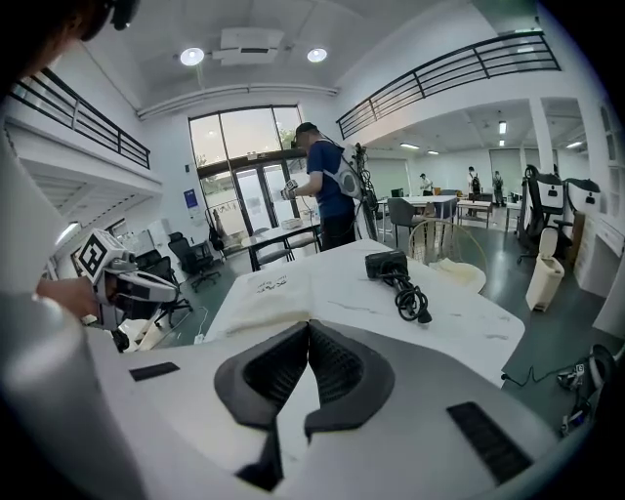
Input: Give an estimate of the distance between the cream cloth bag at column 270, row 291 and the spot at pixel column 322, row 253.
[a] 1.2 feet [b] 0.6 feet [c] 0.1 feet [d] 0.3 feet
Output: a
Input: Distance of the cream cloth bag at column 270, row 291 from camera < 0.81 feet?
[a] No [b] Yes
Output: a
Input: Compute the depth of the spot at pixel column 202, row 171 in camera coordinates.
[a] 11.0 feet [b] 18.4 feet
Output: a
